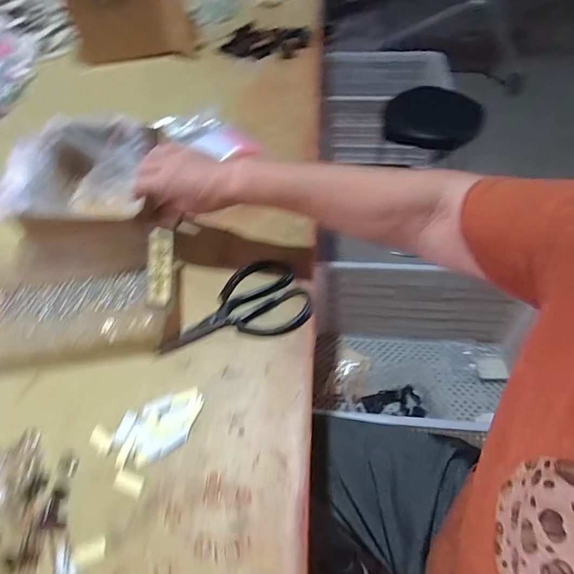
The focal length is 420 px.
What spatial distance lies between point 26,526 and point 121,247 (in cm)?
30.5

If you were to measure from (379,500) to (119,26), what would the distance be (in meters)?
1.044

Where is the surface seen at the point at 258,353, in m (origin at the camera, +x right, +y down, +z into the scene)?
(-0.031, 0.072, 0.459)

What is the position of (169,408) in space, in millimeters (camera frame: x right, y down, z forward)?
(-118, 123, 429)

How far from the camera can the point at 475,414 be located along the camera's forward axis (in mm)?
1143

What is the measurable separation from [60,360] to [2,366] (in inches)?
2.53

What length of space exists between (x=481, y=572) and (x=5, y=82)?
1.140 metres

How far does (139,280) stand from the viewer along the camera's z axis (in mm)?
534

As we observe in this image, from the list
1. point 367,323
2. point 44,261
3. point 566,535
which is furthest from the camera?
point 367,323

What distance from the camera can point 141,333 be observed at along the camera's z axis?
47.0cm

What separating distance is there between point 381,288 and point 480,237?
83.0 cm

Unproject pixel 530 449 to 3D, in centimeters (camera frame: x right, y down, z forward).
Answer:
(18.0, 12.0, 31.3)

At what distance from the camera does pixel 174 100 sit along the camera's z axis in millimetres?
998

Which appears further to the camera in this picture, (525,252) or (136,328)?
(136,328)

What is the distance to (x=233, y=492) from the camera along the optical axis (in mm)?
374

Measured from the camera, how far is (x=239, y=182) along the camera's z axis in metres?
0.476

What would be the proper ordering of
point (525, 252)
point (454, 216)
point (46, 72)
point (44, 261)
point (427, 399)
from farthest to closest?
point (427, 399) → point (46, 72) → point (44, 261) → point (454, 216) → point (525, 252)

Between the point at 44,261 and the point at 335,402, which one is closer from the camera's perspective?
the point at 44,261

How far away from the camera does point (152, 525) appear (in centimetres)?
36.3

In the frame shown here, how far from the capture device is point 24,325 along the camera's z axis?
1.674ft

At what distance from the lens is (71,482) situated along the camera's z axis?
0.393 m

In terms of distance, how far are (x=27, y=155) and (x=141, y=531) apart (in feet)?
1.476

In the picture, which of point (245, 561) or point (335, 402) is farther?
point (335, 402)
